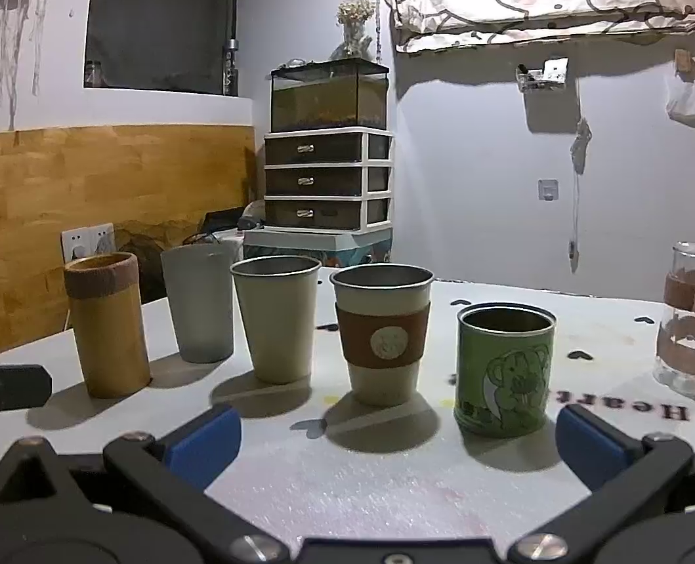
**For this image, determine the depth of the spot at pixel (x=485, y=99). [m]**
~1.156 m.

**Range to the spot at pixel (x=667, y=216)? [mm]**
~976 mm.

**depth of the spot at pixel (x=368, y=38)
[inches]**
~49.6 in.

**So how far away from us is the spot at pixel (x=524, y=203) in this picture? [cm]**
~116.8 cm.

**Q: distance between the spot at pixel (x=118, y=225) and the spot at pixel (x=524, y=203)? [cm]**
~103.8 cm.

